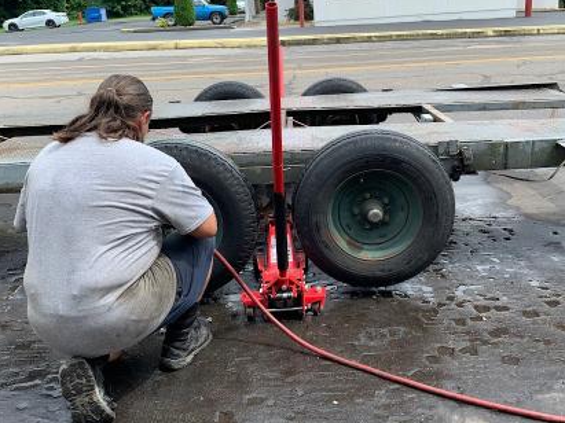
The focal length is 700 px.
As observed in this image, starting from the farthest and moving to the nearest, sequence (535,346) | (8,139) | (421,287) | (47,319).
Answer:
(8,139) → (421,287) → (535,346) → (47,319)

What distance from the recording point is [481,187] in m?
6.08

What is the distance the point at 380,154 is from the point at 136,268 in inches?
59.1

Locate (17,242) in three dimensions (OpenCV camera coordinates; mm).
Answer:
(-2006, 234, 5311)

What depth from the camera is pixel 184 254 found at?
3.18m

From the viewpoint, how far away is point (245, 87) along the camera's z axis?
6.76m

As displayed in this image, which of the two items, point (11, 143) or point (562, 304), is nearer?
point (562, 304)

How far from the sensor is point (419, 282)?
421 cm

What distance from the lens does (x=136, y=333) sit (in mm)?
2931

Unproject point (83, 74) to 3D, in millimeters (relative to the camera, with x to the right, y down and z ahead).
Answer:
(-4509, -3096, 15825)

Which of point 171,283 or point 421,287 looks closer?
point 171,283

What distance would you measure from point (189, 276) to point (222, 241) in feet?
2.31

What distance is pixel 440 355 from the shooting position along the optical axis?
11.1 ft

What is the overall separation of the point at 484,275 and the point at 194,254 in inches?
77.6

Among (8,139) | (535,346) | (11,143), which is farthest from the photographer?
(8,139)

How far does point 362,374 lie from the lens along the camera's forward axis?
325cm

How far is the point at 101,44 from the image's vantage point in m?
23.5

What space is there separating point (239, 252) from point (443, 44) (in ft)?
54.9

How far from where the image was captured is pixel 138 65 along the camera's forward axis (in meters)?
17.6

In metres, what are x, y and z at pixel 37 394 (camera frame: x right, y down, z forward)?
(-1.13, 0.85, 3.24)

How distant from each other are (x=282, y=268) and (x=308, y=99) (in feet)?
9.22

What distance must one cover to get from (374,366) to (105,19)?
55.5 metres

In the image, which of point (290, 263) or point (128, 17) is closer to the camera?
point (290, 263)
